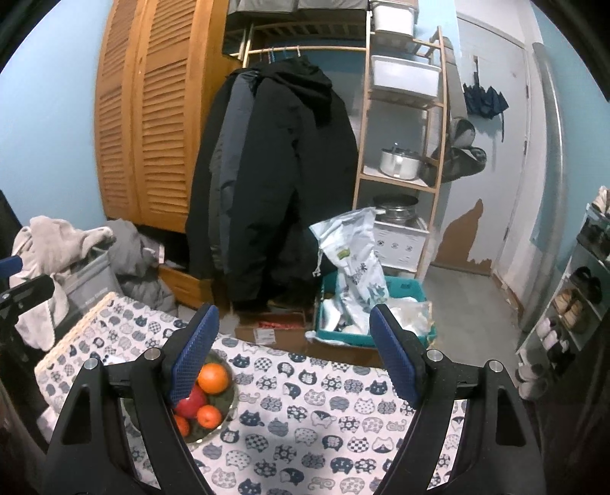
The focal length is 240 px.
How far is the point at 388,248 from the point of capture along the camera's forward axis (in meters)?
0.782

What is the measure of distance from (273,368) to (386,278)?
51.3 cm

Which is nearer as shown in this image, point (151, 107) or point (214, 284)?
point (151, 107)

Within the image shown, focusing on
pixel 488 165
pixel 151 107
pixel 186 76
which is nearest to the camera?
pixel 186 76

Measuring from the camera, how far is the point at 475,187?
1.240 m

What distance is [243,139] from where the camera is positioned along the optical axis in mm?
593

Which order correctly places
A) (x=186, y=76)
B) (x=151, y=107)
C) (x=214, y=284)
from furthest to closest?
(x=214, y=284) → (x=151, y=107) → (x=186, y=76)

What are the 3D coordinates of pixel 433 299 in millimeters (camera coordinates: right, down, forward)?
(853, 325, 1247)

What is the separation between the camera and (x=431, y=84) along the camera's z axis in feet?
1.656

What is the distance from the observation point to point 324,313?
0.683 meters

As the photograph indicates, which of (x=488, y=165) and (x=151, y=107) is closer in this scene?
(x=151, y=107)

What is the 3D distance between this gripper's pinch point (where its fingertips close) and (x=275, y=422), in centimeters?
34.4

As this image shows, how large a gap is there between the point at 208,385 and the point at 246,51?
1.090 metres

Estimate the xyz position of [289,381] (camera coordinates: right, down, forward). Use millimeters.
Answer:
(-11, 271, 416)

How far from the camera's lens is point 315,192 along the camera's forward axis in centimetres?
64.5

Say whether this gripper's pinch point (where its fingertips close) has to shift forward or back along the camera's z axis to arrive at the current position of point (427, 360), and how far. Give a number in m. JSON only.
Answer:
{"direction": "back", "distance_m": 0.061}

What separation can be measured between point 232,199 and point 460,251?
166.3 centimetres

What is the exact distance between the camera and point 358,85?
0.837 m

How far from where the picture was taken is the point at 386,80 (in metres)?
0.554

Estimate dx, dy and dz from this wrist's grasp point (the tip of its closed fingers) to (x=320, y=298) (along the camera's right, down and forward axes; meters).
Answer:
(0.077, 0.125, 0.590)

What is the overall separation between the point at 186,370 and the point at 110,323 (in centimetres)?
63.8

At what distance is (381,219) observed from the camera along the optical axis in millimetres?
834

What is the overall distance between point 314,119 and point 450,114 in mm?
510

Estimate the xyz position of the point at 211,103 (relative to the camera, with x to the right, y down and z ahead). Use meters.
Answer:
(-0.275, -0.473, 0.642)

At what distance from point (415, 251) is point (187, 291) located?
3.184 ft

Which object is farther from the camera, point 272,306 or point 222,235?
point 272,306

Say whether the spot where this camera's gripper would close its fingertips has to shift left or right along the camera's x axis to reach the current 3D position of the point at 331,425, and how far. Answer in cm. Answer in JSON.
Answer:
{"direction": "right", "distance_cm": 6.7}
